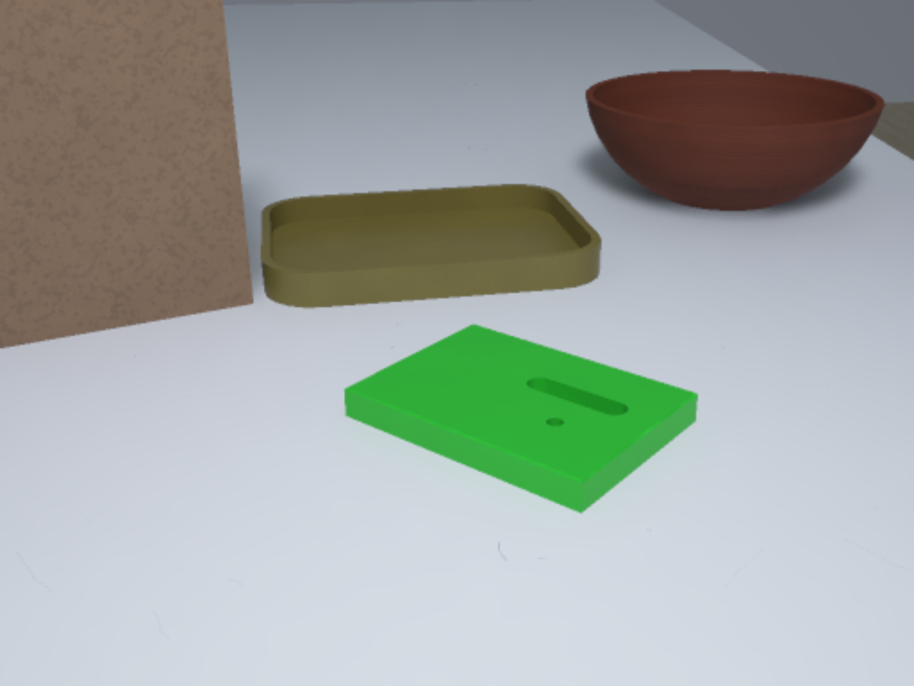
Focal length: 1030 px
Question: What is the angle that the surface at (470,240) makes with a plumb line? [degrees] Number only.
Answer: 90

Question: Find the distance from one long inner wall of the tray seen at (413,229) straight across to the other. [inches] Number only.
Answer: 3.1

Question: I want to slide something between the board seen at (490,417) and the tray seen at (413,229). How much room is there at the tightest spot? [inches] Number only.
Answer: 1.6

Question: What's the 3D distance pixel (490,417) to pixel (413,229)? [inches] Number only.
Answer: 6.2

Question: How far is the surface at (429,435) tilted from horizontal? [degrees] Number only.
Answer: 90

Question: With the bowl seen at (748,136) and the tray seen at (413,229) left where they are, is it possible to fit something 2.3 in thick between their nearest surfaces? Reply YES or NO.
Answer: NO

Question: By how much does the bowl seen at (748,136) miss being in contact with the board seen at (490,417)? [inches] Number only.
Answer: 5.2

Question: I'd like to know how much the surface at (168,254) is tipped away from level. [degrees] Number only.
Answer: 90

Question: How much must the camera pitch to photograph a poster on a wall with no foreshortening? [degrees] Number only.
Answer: 24

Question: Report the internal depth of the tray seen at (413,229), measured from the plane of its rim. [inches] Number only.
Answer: 0.3

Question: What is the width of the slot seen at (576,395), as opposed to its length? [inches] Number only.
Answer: 0.3

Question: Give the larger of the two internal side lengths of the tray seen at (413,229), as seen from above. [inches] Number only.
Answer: 4.2

